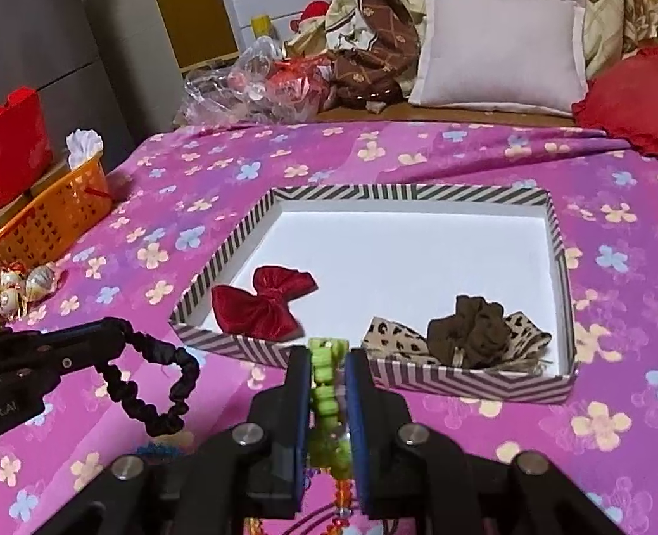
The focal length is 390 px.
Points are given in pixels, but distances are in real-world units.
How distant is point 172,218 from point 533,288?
0.509 m

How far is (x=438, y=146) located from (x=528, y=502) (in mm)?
532

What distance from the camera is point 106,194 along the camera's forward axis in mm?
639

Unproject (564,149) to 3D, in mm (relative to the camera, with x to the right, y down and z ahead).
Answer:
(327, -160, 447)

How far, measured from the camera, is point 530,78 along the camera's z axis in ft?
2.170

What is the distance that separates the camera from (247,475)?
70mm

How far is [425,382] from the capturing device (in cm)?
24.7

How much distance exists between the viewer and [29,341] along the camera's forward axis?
0.154 metres

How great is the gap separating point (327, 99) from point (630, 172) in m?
0.719

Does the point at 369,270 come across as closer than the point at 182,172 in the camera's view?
Yes

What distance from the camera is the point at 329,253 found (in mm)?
404

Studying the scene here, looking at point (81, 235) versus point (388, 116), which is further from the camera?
point (388, 116)

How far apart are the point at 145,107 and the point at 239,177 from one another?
4.646 ft

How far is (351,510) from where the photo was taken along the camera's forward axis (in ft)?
0.668

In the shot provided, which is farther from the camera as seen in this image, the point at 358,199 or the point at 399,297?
the point at 358,199

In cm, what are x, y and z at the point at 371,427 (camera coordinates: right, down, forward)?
(1.0, 3.7, 8.4)

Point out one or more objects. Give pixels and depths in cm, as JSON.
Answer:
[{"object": "orange basket", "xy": [48, 212], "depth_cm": 54.8}, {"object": "black scrunchie", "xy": [156, 386], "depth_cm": 31.6}]

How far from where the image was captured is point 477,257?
0.351 meters
